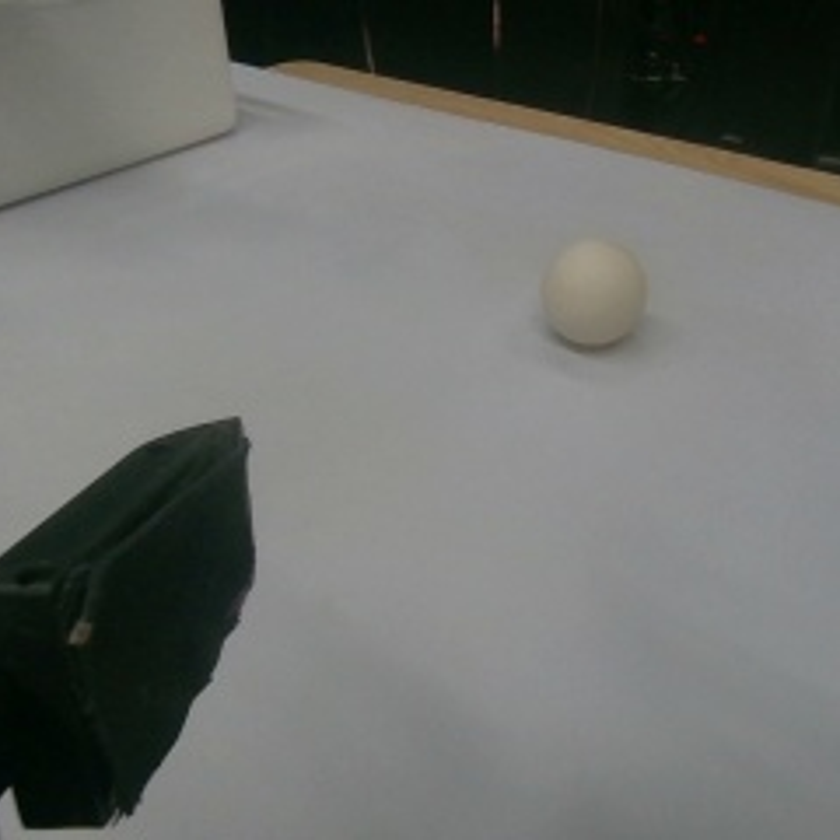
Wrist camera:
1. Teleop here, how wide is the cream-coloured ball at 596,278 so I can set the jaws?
1.5 inches.
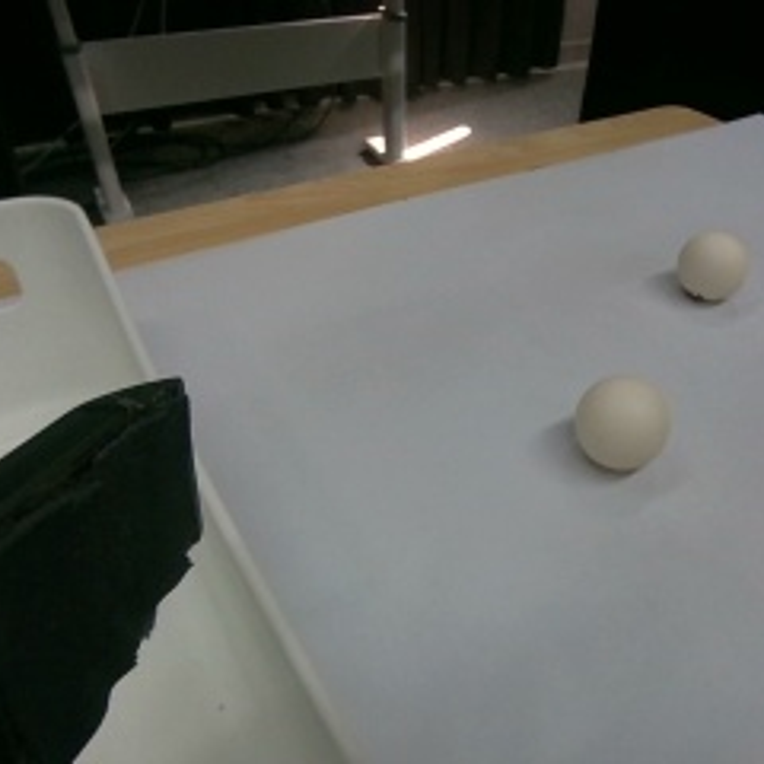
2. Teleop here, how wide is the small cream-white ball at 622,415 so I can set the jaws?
1.5 inches.
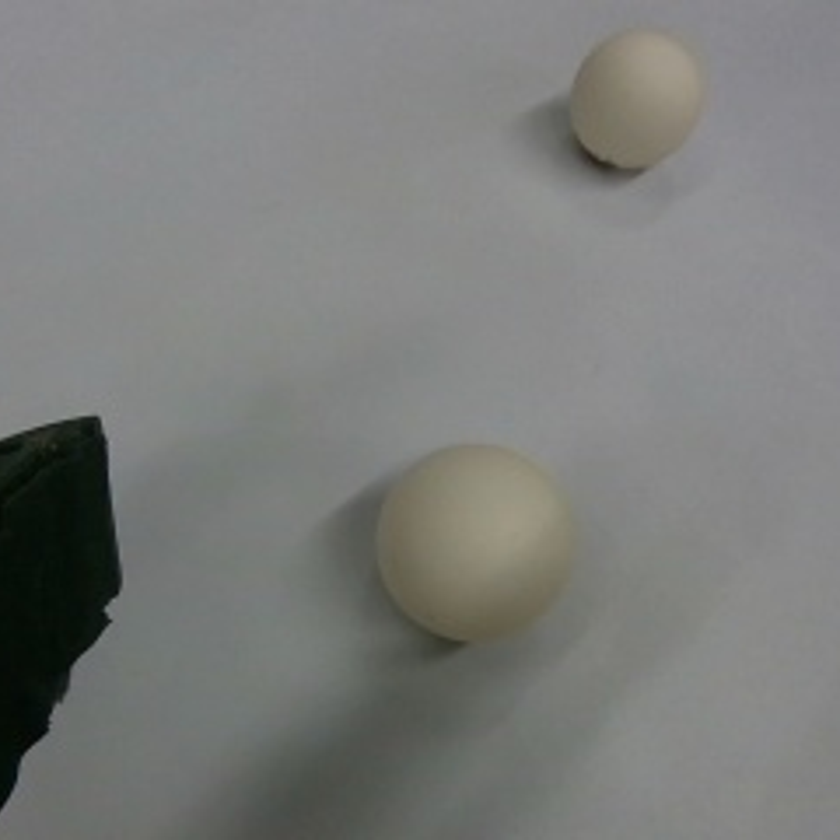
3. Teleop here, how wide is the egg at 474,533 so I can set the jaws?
1.5 inches.
